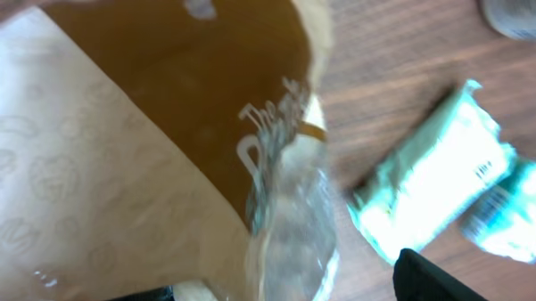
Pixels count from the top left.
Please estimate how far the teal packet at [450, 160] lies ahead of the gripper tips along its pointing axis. 9.5 cm.
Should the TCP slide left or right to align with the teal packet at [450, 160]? Right.
